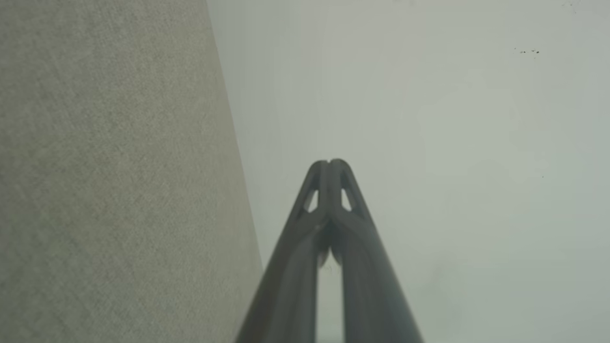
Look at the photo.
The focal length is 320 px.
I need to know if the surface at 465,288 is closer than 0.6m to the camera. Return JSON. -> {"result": false}
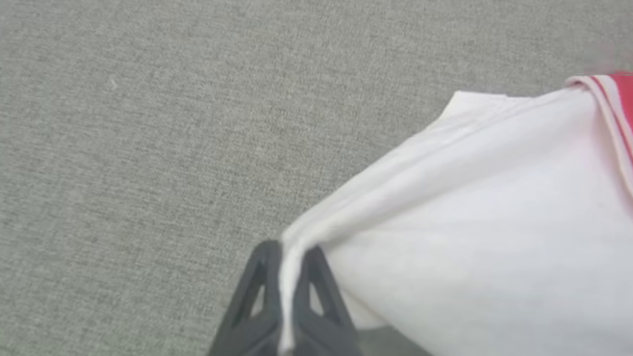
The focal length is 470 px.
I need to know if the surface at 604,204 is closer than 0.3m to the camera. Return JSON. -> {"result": true}
